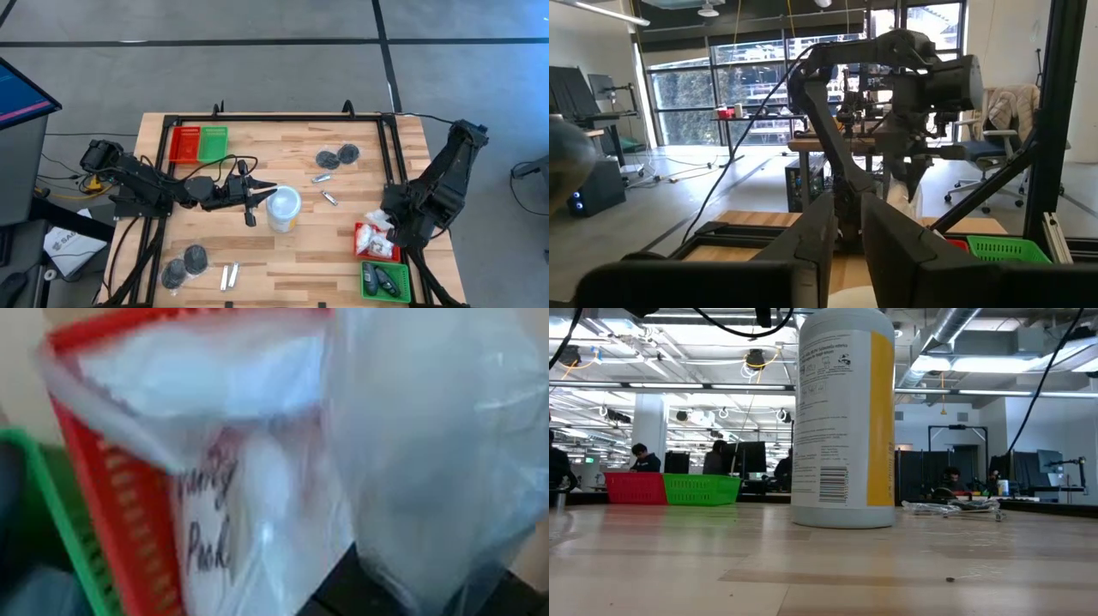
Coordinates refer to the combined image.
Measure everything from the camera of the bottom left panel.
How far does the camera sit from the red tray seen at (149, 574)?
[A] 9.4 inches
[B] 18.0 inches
[A]
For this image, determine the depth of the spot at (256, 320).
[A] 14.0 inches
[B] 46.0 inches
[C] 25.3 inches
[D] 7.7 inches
[D]
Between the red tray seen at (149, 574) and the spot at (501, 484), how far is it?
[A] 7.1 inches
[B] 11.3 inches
[A]
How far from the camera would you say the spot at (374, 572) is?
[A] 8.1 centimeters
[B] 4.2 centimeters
[A]
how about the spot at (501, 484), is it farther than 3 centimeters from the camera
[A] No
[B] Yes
[B]
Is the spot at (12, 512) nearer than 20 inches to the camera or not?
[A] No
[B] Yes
[B]
